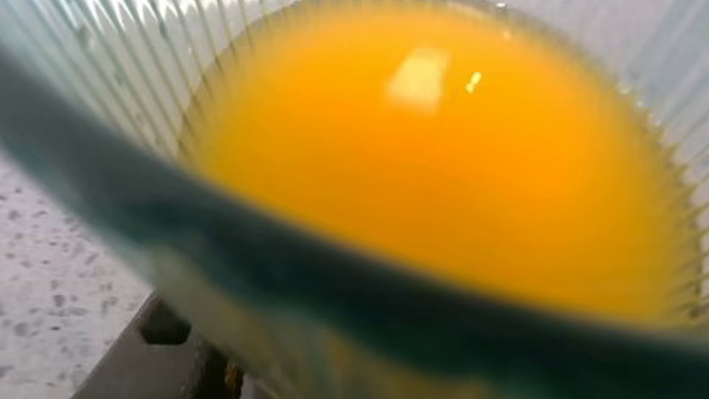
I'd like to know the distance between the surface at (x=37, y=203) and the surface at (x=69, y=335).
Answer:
I'd say 4.4 centimetres.
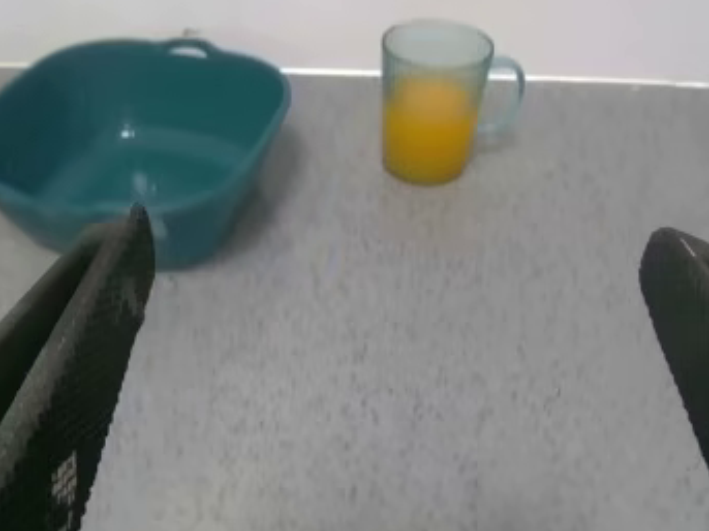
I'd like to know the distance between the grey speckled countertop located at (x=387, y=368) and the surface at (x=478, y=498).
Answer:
I'd say 9.7 centimetres.
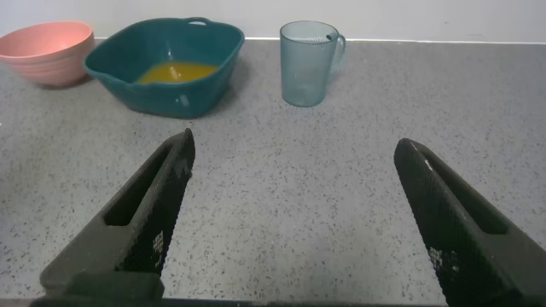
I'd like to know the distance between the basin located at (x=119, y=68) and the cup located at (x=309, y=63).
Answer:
I'd say 30.9 centimetres.
